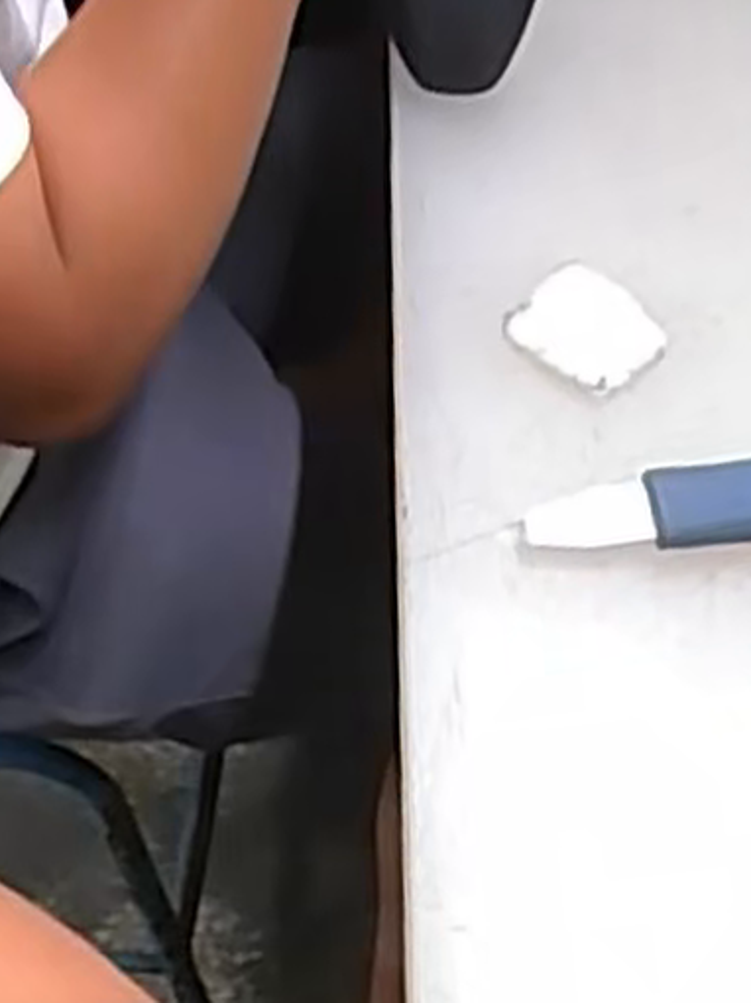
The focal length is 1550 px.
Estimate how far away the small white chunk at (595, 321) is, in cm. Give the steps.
Edge pixels: (534, 288), (650, 365)
Real span ~ 5.3 cm
Span in pixels = sqrt((650 - 534)**2 + (365 - 288)**2) = 139 px
Distance from the camera = focal length * real span / span in pixels = 1550 * 5.3 / 139 = 59.1 cm
